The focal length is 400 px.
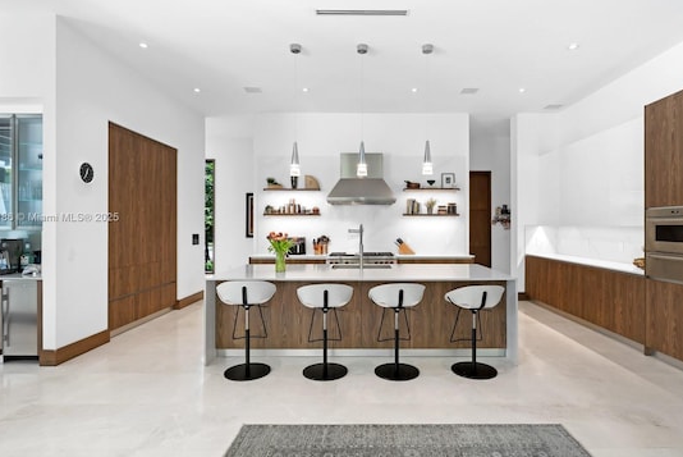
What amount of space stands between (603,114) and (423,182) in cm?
270

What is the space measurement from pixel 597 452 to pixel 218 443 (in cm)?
227

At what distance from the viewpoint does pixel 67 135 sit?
4023 millimetres

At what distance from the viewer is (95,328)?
448 cm

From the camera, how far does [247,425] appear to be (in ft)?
9.05

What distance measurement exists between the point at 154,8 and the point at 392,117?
3989mm

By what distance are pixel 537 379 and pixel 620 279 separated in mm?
1802

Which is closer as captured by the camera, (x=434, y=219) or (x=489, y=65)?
(x=489, y=65)

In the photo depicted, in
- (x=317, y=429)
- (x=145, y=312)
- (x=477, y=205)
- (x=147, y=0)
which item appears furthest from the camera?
(x=477, y=205)

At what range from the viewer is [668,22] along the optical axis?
3.48m

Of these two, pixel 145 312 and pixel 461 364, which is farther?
pixel 145 312

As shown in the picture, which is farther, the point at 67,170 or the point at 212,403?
the point at 67,170

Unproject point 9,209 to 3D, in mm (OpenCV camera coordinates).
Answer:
(-3201, -192, 4111)

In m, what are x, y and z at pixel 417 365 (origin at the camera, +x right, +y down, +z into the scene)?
(0.72, 1.28, 3.80)

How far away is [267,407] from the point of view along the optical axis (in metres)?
3.02

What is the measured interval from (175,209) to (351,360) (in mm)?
3841

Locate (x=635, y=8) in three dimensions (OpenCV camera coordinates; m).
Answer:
(2.51, -1.88, 3.27)

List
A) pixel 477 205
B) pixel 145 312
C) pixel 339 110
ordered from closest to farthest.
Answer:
1. pixel 145 312
2. pixel 339 110
3. pixel 477 205

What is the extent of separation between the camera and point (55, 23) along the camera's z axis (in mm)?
3854

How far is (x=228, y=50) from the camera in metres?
4.38

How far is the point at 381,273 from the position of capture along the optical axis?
3976mm

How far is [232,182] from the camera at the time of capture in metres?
8.68

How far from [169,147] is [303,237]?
2.43 m
